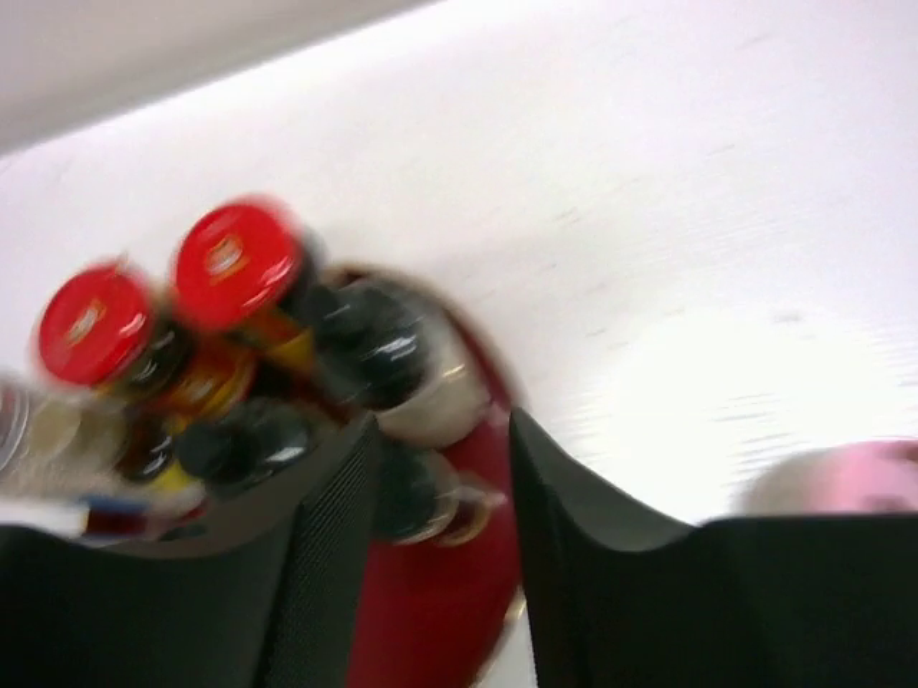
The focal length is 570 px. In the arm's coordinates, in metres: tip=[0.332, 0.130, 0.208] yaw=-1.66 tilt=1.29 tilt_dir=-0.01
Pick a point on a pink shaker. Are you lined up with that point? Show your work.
Pink shaker: pixel (846, 488)
Where the gripper would land if lowered vertically: (552, 509)
Error right in the image ~ 0.115 m
Error up in the image ~ -0.011 m (measured in the arm's xy plane; from this camera angle, the point appears above the landing spot)
Image right, in the arm's axes = (cos(yaw), sin(yaw)) = (cos(-1.66), sin(-1.66)) = (-0.089, -0.996)
Image up, in the arm's axes = (-sin(yaw), cos(yaw)) = (0.996, -0.089)
Move = error right * image right + error up * image up = 0.115 * (-0.089, -0.996) + (-0.011) * (0.996, -0.089) = (-0.021, -0.114) m
Target = tip + move = (0.332, 0.130) + (-0.021, -0.114) = (0.311, 0.016) m
Length of the move = sqrt((-0.021)**2 + (-0.114)**2) = 0.116 m
Lined up (within 0.02 m)? 0.116 >= 0.02, so no
